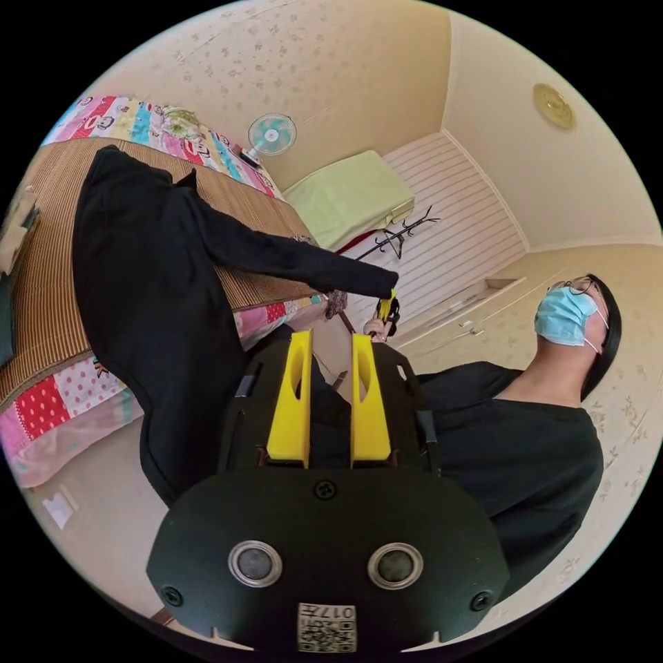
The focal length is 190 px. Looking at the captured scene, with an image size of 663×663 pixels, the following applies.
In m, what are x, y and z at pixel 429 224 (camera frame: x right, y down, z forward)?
(1.246, -1.524, 2.163)

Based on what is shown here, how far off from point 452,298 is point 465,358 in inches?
66.84

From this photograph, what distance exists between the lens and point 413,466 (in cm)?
5.6

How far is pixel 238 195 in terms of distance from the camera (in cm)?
76.3

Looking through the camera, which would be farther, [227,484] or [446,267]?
[446,267]

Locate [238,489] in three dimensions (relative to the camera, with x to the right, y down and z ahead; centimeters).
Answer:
(-2.9, 4.5, 4.3)

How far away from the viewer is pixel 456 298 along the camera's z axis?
7.674ft

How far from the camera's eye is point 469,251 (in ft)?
7.045

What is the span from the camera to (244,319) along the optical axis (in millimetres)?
480

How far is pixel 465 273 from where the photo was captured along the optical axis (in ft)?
7.412

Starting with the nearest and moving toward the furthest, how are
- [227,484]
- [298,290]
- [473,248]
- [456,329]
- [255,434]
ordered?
[227,484], [255,434], [298,290], [456,329], [473,248]

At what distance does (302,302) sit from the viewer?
2.720ft

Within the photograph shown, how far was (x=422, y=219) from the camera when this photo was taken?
207.9cm

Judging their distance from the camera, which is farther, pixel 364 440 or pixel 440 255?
pixel 440 255

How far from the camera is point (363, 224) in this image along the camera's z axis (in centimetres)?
206.7

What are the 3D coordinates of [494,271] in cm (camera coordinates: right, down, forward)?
(226.3, -96.4, 214.0)

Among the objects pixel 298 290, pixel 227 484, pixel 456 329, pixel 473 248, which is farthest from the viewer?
pixel 473 248

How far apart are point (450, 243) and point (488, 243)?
2.020ft

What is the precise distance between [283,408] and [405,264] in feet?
8.947

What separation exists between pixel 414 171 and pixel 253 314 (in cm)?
295.7

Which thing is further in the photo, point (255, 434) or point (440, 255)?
point (440, 255)

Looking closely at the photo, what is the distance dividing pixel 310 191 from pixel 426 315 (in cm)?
220.0

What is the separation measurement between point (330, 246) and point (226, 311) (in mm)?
2150
